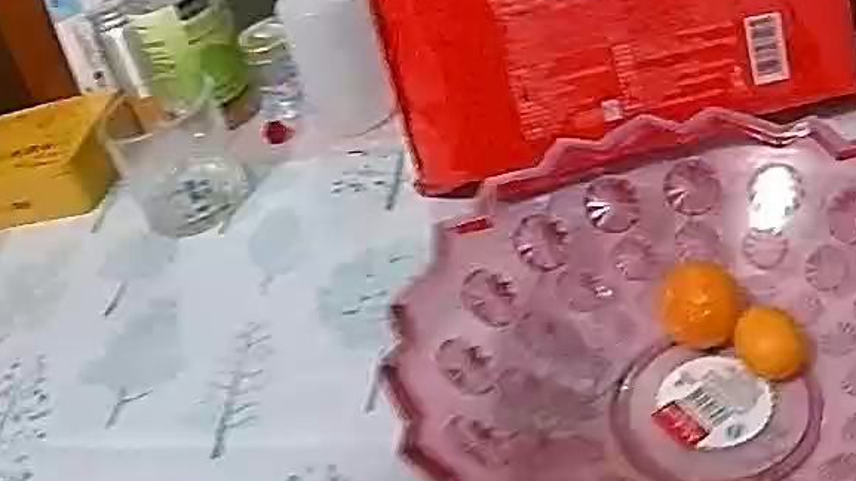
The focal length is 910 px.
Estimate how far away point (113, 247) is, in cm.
57.2
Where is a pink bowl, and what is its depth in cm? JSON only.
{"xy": [527, 367], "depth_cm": 41.6}
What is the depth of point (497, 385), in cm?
39.9
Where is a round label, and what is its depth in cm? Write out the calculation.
Location: (708, 401)
Endpoints: (669, 371), (753, 437)
Span in the image = √((753 - 669)² + (437 - 371)²) = 107 px
True span ≈ 5.1 cm
Depth = focal length · true span / span in the image = 910 · 5.1 / 107 = 43.4 cm
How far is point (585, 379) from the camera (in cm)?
42.9
